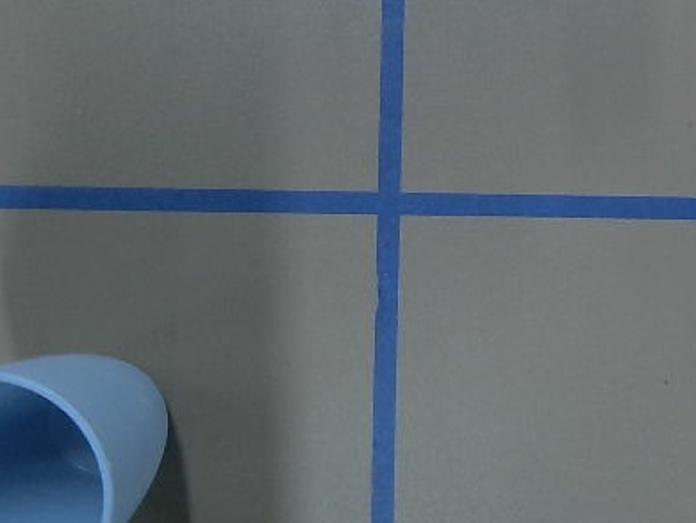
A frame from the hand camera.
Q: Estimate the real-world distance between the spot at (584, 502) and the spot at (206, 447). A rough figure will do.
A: 17 centimeters
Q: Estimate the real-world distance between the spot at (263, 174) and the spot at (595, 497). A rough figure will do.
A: 21 centimeters
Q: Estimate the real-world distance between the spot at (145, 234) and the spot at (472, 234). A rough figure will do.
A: 14 centimeters
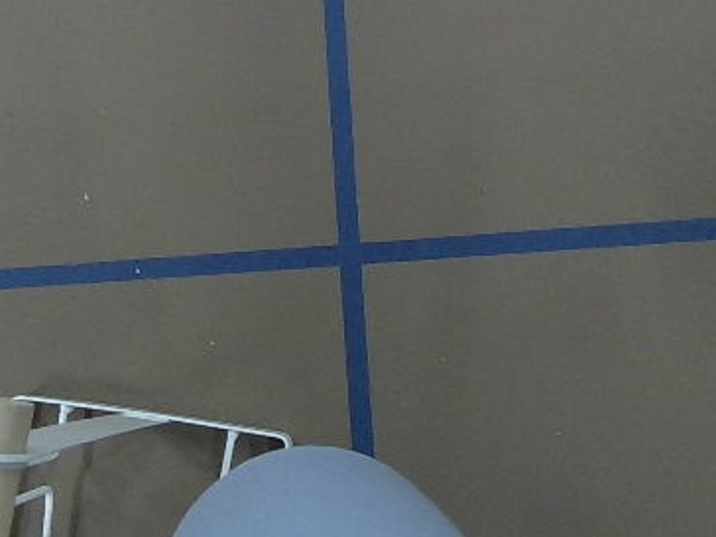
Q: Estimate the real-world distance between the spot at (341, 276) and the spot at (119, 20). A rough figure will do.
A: 17 centimeters
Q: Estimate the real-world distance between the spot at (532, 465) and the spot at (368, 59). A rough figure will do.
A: 20 centimeters
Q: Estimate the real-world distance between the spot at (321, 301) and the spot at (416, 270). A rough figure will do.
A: 5 centimeters
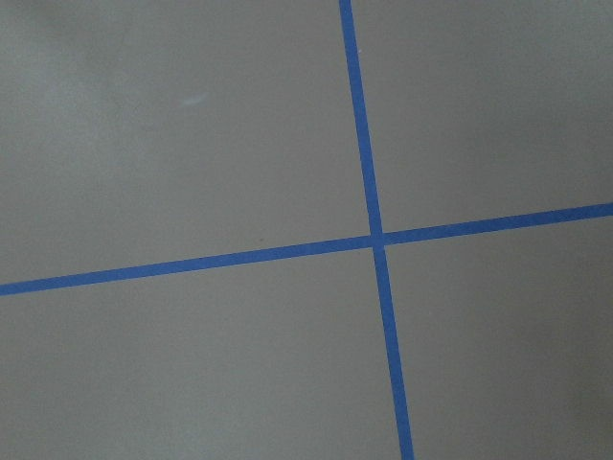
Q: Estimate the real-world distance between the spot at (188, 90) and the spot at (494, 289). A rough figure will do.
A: 31 centimeters
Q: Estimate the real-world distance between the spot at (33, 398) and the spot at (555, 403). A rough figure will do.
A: 45 centimeters
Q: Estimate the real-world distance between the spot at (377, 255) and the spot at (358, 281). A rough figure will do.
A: 3 centimeters
